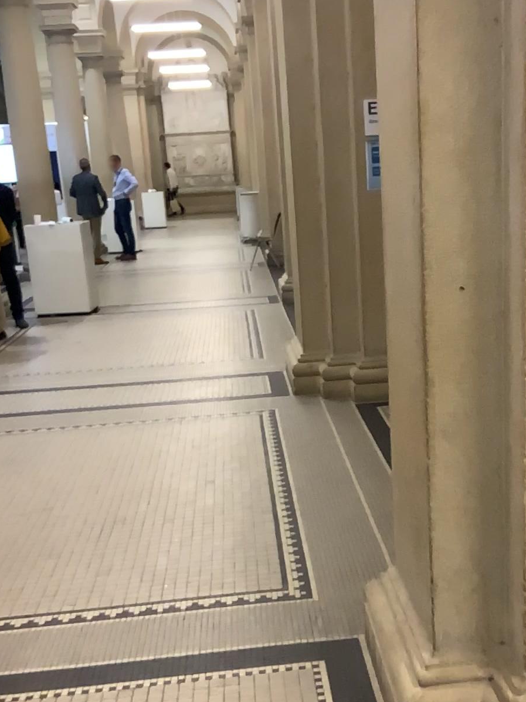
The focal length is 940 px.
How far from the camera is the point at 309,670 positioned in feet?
9.07

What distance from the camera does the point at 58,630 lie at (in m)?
3.19

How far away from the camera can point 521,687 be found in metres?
2.15

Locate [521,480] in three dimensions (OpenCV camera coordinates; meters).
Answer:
(0.59, 0.30, 2.11)

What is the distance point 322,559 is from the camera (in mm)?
3539

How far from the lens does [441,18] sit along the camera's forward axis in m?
2.01

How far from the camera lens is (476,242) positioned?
2.11m

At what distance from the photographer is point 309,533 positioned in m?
3.81

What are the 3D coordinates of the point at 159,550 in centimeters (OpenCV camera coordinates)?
(-42, 81, 379)

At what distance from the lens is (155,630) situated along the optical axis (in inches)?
123

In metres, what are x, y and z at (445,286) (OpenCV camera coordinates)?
(0.41, -0.14, 2.09)

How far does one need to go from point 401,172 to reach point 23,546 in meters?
2.53

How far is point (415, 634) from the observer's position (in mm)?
2393
